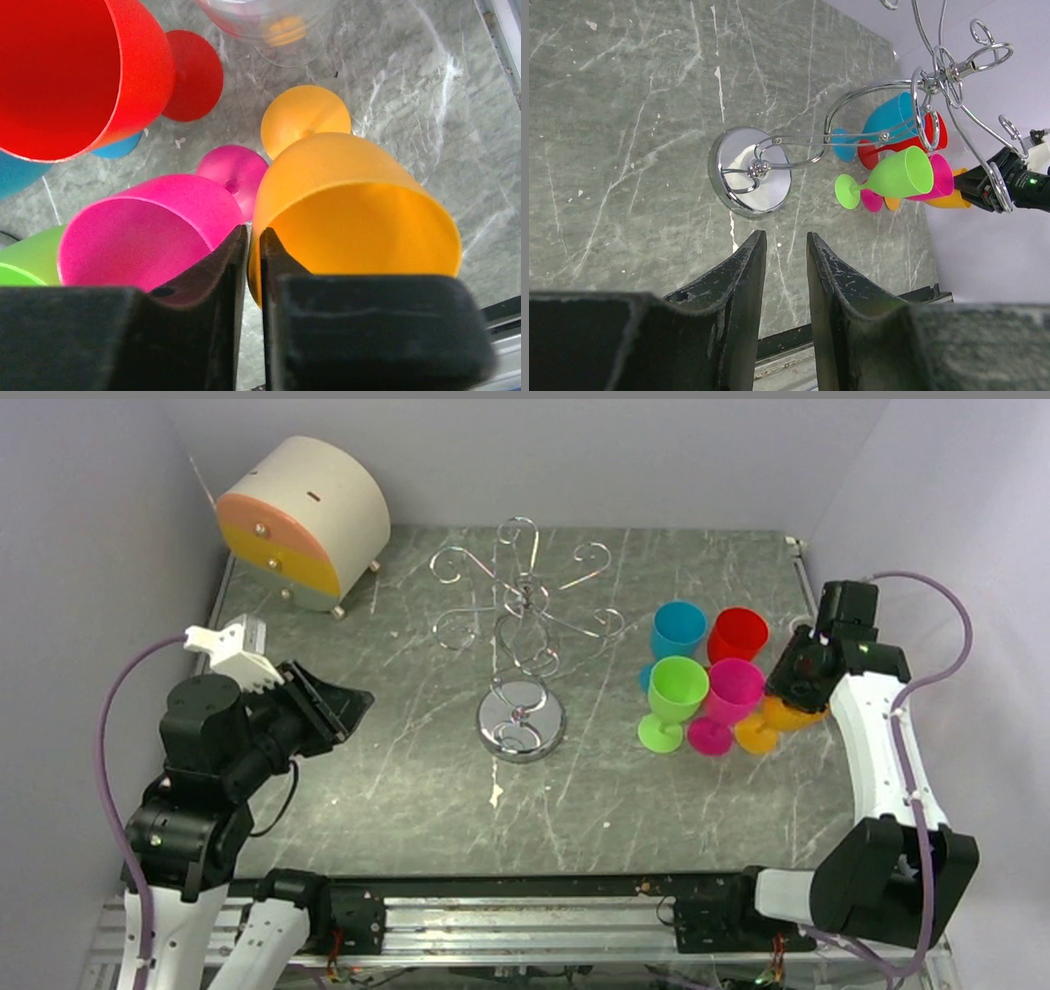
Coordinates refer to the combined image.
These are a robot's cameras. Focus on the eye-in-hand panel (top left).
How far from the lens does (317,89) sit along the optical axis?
0.844 feet

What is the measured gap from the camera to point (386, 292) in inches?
1.32

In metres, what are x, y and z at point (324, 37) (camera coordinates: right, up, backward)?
(0.046, 0.123, -0.253)

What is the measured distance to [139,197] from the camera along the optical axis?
0.432ft

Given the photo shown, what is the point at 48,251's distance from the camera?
0.17 metres

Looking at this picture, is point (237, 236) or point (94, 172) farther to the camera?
point (94, 172)

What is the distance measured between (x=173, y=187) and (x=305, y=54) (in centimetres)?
17.1

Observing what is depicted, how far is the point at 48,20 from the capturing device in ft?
0.51

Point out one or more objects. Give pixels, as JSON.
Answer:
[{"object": "pink glass", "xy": [131, 236]}, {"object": "orange wine glass", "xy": [358, 204]}]

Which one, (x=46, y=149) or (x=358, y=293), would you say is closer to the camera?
(x=358, y=293)

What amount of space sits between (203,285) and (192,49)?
0.780 ft

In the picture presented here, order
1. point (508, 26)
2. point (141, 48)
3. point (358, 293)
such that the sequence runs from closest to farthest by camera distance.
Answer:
point (358, 293) < point (141, 48) < point (508, 26)

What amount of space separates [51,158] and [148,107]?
4.7 centimetres

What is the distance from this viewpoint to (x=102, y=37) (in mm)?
182

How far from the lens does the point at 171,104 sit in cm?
28.0

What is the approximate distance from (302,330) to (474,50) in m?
0.29

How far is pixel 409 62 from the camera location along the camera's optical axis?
0.818 ft

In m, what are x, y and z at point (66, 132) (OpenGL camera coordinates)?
(-0.101, 0.031, -0.161)
